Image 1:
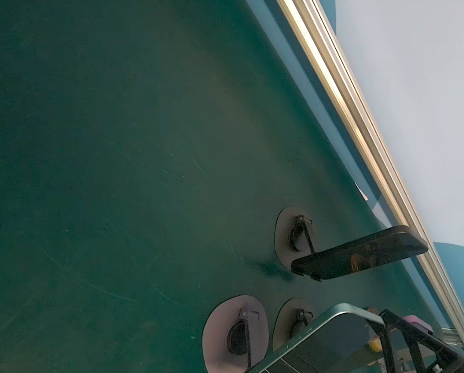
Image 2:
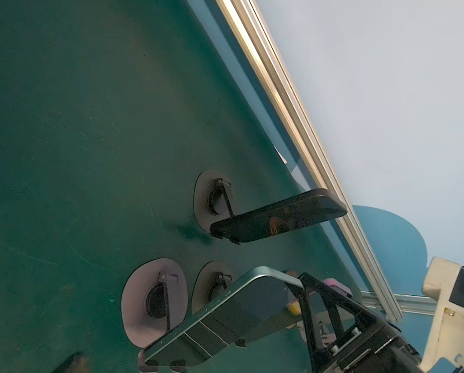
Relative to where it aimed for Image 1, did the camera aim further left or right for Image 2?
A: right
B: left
A
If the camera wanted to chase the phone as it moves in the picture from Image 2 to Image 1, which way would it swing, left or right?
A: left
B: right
B
